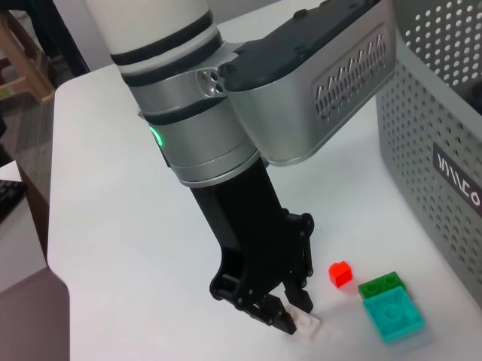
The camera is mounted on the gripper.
- With a horizontal ruler's zero at the left edge of the photo, which has the smaller reading, the small white block at <306, 325> or the smaller green brick at <387, 282>?
- The small white block
- With the camera turned upside down around its lens axis, which side of the small white block at <306, 325> would the smaller green brick at <387, 282> be on, left or right?
- Left
- In a left-to-right scan of the image, is the red block at <340, 271> met before or after the midpoint?
- After
